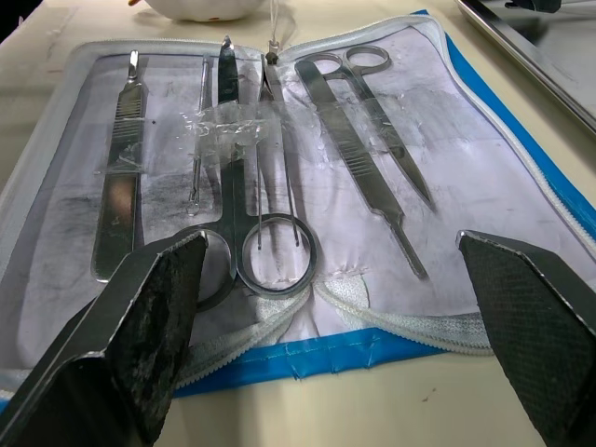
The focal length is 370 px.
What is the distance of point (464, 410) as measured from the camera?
0.080 metres

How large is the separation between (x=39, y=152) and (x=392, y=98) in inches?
5.81

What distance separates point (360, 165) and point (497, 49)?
144mm

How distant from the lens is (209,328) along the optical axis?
0.093 m

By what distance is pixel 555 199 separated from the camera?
0.389 feet

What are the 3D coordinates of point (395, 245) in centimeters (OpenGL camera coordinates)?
(2.9, -0.7, -10.9)

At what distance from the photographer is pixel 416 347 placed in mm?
91

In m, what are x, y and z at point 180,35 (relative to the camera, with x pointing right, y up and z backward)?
(-0.069, 0.109, -0.213)

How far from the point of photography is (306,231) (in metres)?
0.111

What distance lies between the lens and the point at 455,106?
159 millimetres

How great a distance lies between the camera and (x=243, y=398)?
0.271 feet

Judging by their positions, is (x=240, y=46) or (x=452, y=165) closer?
(x=452, y=165)

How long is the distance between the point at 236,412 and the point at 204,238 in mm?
43

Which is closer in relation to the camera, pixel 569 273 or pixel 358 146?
pixel 569 273

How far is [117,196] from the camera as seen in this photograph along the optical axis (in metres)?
0.120

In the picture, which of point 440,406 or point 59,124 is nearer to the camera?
point 440,406

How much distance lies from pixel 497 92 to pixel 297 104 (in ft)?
0.328

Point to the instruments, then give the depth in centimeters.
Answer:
(234,191), 12.0 centimeters
